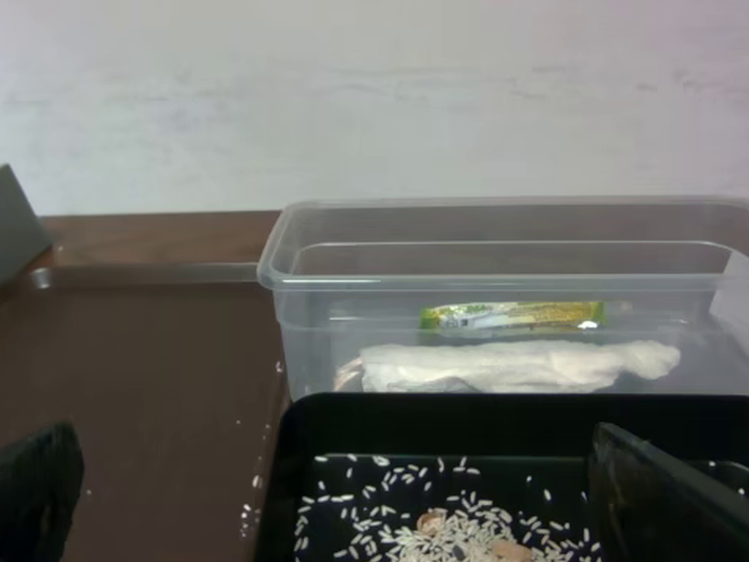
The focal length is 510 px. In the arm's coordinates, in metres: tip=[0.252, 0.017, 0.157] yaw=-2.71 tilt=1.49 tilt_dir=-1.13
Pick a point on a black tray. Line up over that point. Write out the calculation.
Black tray: pixel (521, 435)
Where the gripper would land: below the picture
Gap right in the picture ≈ 0.095 m
Gap up in the picture ≈ 0.144 m
Picture right, in the arm's axes = (cos(yaw), sin(yaw)) = (cos(-2.71), sin(-2.71)) = (-0.908, -0.418)
Picture up, in the arm's axes = (-sin(yaw), cos(yaw)) = (0.418, -0.908)
Move = gap right * picture right + gap up * picture up = 0.095 * (-0.908, -0.418) + 0.144 * (0.418, -0.908) = (-0.026, -0.170) m
Target = tip + move = (0.252, 0.017) + (-0.026, -0.170) = (0.226, -0.153) m
Length of the move = sqrt((-0.026)^2 + (-0.170)^2) = 0.172 m
Lined up before the move (within 0.02 m)? 0.172 >= 0.02, so no
